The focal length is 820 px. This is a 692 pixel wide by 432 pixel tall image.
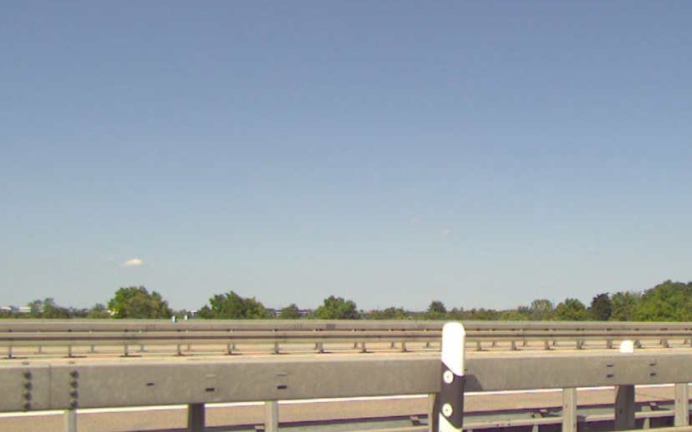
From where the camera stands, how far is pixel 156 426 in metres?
5.89

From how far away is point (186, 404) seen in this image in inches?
144

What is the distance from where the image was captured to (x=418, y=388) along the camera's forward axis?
13.4 ft

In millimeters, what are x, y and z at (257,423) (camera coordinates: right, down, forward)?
(-601, 1377, 5609)

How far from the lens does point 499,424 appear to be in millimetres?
6763

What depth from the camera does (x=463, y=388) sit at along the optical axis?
4.17 metres

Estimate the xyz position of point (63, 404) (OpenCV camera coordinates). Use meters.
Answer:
(-1.15, 0.74, 3.39)

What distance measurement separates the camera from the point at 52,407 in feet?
11.2

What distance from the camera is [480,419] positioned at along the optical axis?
21.3ft

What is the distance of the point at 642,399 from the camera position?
7707mm

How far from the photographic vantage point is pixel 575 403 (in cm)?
738
